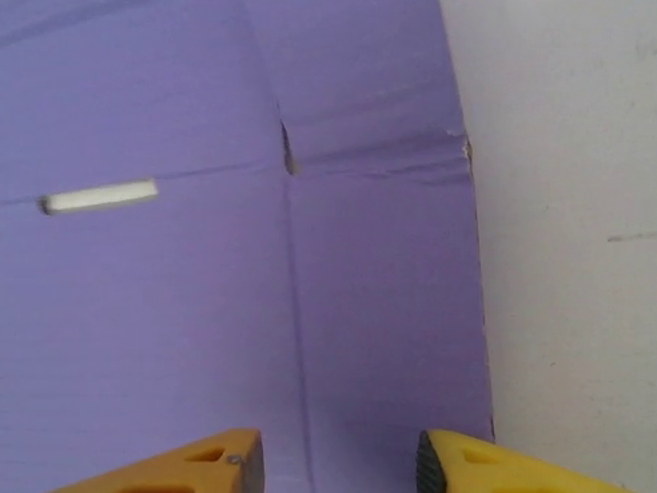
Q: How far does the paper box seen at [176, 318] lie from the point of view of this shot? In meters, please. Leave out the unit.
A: 0.123
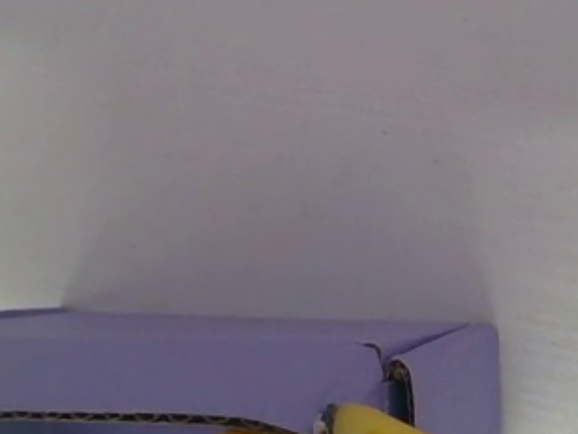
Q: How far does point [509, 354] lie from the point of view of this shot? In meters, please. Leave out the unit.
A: 0.208
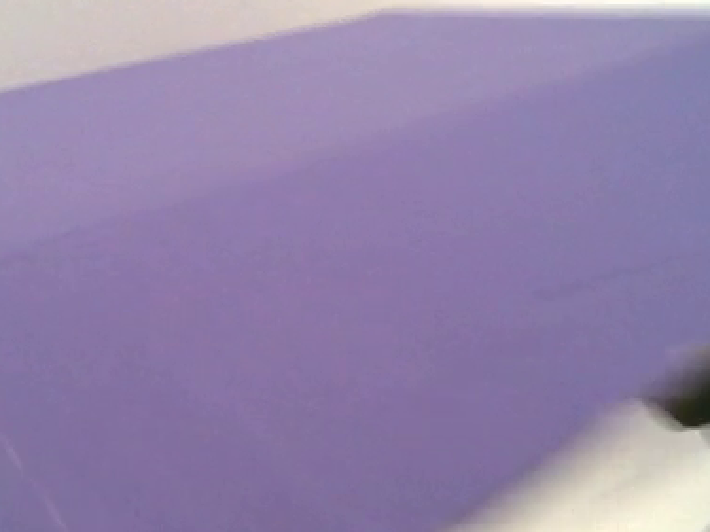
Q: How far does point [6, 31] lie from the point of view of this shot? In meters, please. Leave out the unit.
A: 0.190
